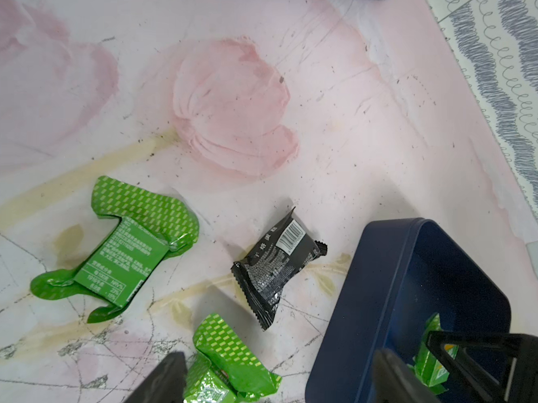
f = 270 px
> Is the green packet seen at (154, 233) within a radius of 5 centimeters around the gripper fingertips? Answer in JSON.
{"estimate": false}
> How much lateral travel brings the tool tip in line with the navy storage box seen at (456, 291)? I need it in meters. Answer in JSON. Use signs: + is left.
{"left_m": -0.223}
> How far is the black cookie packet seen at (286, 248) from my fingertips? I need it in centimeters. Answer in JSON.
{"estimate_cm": 11.3}
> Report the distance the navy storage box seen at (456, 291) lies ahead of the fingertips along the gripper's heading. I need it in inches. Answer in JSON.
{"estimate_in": 8.0}
